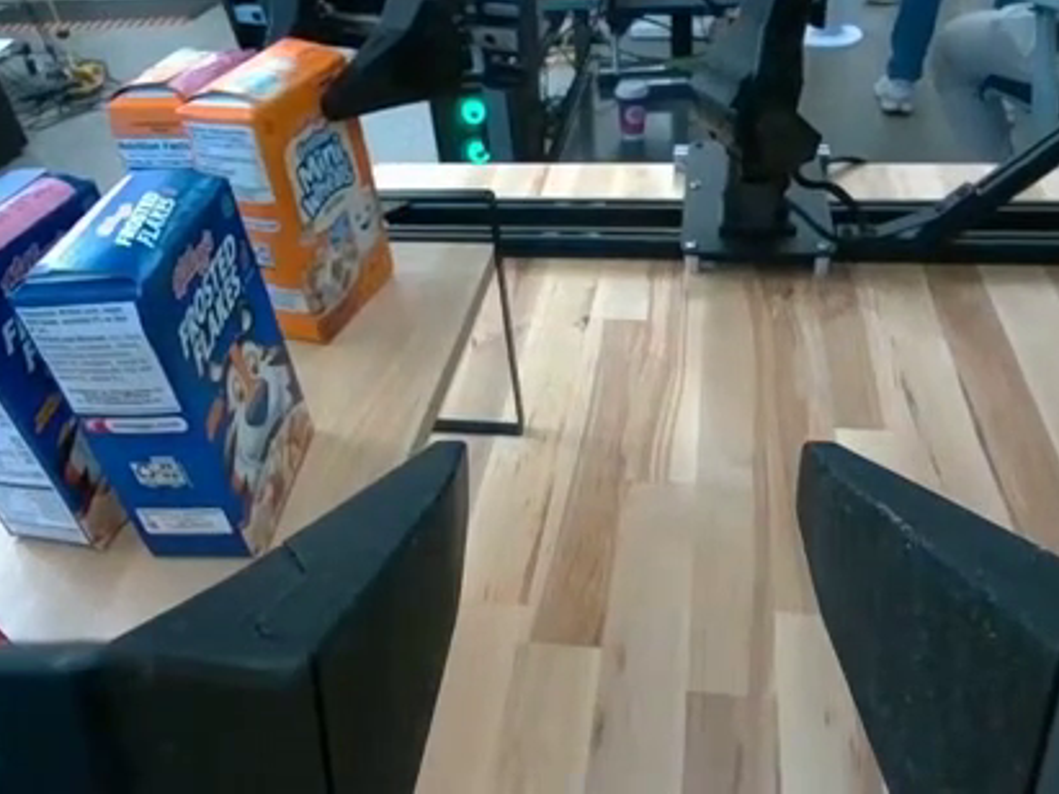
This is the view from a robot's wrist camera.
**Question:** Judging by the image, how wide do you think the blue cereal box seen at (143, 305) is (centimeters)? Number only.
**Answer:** 7.7

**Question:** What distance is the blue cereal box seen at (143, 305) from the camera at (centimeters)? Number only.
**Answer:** 24.2

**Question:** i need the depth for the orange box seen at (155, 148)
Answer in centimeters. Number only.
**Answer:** 37.2

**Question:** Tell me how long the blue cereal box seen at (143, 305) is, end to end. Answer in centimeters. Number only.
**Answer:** 13.0

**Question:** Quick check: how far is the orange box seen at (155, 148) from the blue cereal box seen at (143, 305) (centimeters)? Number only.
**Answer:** 16.3

